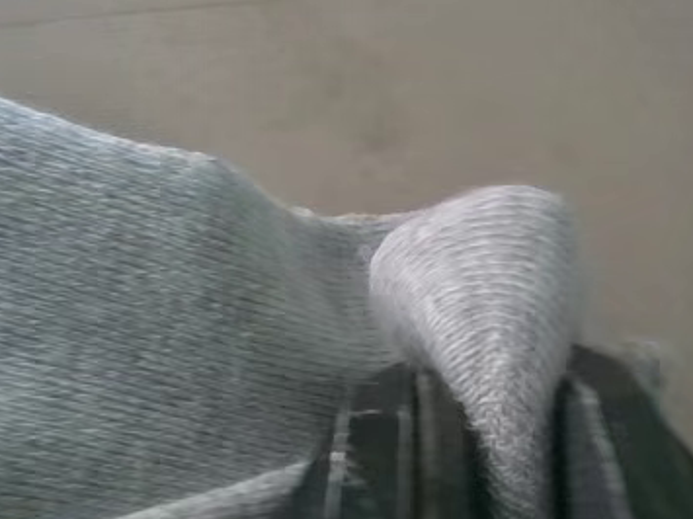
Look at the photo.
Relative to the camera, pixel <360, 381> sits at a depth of 3.6 inches.
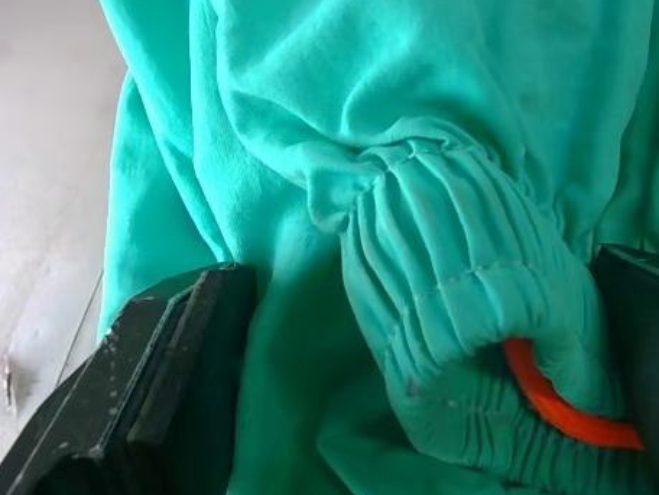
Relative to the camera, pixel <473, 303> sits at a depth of 2.7 inches.
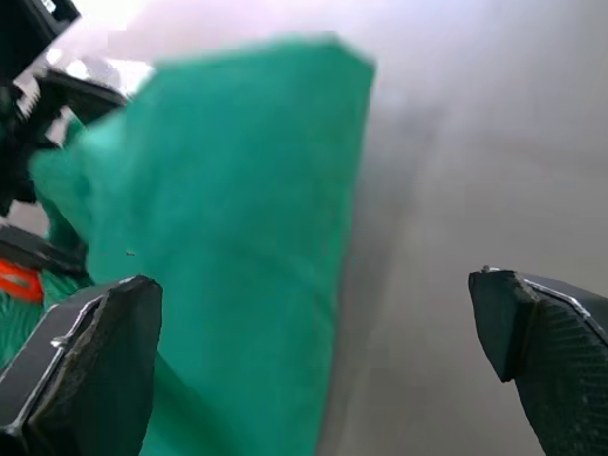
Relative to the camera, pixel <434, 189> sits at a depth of 6.5 inches.
